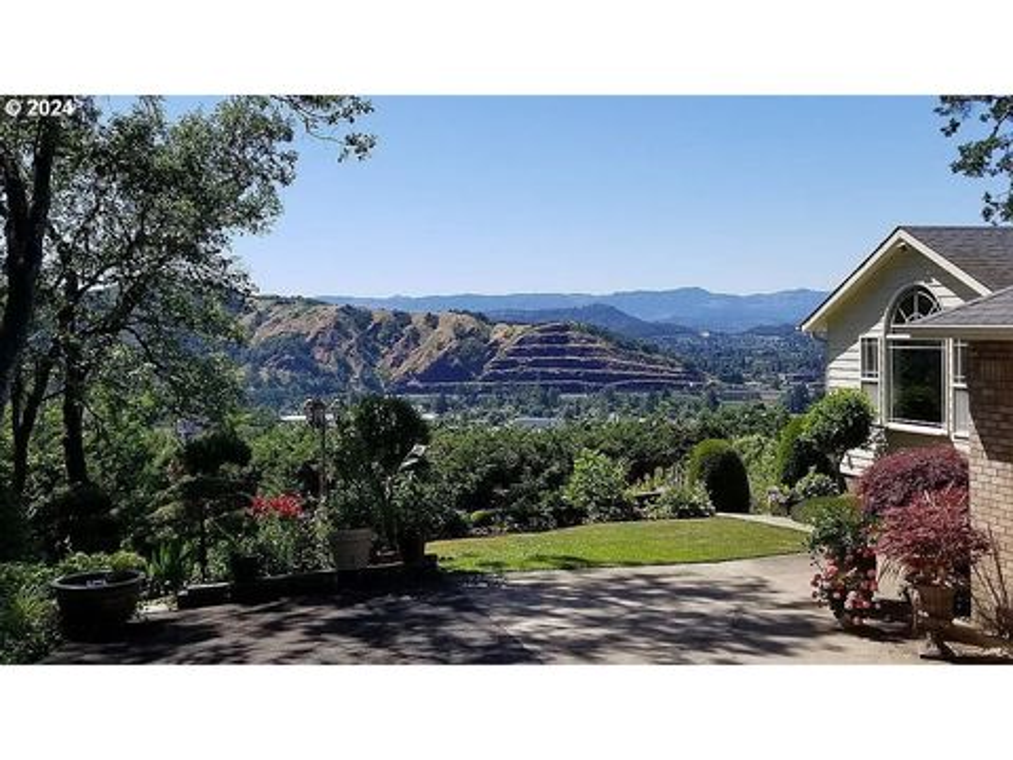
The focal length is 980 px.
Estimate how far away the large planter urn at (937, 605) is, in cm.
555.5
